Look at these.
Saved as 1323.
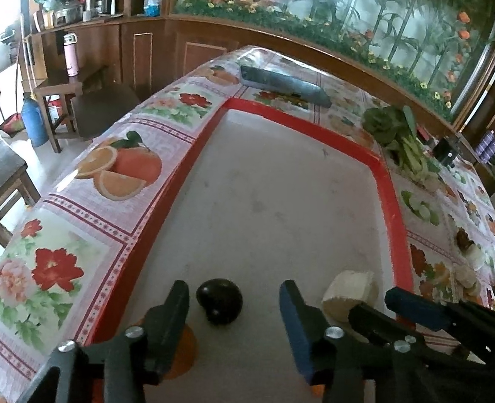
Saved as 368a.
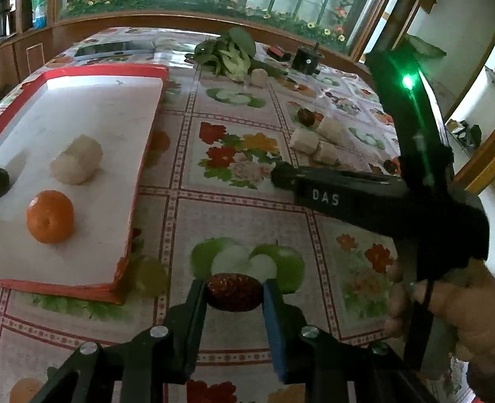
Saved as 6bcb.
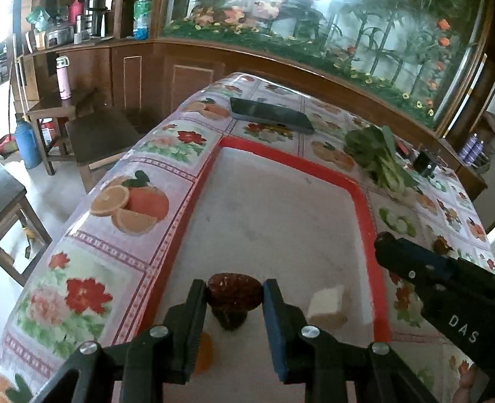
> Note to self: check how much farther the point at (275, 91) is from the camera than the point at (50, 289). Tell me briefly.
418 mm, approximately.
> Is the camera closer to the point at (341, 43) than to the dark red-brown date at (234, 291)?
no
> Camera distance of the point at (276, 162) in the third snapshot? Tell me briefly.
I'd estimate 311 mm.
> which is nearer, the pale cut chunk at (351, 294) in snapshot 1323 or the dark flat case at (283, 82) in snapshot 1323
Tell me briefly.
That would be the pale cut chunk.
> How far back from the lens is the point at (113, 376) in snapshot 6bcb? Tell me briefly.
Looks like 54 mm.
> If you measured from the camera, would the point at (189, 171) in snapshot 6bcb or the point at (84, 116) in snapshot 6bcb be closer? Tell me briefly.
The point at (189, 171) in snapshot 6bcb, it seems.
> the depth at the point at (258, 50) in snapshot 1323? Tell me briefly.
About 502 mm.
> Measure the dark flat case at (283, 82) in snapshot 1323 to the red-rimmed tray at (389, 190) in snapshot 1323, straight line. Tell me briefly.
Just about 265 mm.
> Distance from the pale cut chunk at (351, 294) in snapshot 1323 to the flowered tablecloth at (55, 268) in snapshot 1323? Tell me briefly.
Approximately 196 mm.
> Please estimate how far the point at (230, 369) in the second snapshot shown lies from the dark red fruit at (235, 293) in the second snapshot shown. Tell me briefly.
The distance is about 55 mm.
